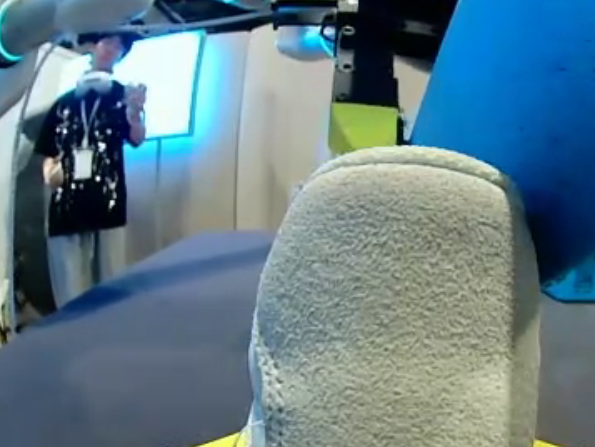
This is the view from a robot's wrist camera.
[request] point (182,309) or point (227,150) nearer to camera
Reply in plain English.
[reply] Point (182,309) is in front.
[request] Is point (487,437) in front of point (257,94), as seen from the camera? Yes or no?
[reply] yes
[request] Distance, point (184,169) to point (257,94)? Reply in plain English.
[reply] Best guess: 0.59 metres.
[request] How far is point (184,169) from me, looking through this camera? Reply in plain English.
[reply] 2.01 metres, roughly.
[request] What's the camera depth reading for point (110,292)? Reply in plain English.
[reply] I'd say 0.42 metres.
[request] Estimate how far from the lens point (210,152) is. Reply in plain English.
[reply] Roughly 2.01 metres.
